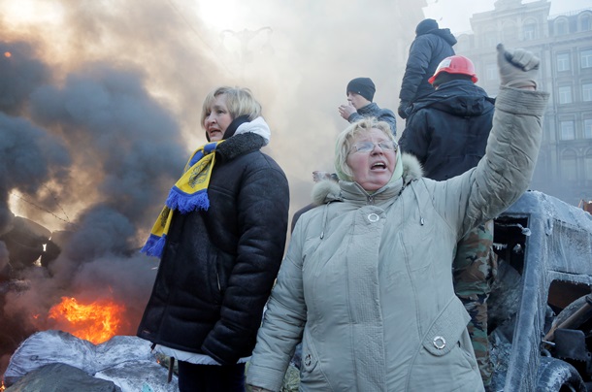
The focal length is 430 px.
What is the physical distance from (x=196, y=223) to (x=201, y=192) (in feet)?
0.52

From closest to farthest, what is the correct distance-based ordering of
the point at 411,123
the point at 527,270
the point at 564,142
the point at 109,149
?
the point at 527,270, the point at 411,123, the point at 109,149, the point at 564,142

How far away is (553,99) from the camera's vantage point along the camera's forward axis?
35062 millimetres

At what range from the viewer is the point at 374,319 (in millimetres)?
1520

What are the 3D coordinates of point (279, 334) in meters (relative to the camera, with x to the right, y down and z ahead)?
(-0.07, 0.58, 1.82)

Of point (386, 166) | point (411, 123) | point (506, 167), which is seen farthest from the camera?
point (411, 123)

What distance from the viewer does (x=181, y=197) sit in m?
2.15

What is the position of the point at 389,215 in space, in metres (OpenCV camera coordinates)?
(0.37, 0.08, 1.71)

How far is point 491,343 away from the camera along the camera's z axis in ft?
8.86

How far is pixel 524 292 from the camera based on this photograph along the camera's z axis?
2277 mm

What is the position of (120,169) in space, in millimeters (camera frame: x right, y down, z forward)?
(-5624, -857, 13914)

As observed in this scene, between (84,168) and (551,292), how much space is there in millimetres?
13806

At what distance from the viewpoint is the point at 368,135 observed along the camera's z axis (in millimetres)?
1911

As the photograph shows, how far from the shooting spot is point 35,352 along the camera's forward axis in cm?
418

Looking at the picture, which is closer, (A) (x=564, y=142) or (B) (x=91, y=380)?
(B) (x=91, y=380)

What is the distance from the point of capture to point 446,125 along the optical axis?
287 cm

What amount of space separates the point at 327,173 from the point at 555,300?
236 centimetres

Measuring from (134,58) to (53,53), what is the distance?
2487 millimetres

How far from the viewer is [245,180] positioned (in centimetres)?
212

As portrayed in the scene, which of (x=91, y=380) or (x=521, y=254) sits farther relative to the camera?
(x=91, y=380)

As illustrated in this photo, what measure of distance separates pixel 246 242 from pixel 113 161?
43.1 feet

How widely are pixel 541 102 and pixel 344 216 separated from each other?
32.4 inches
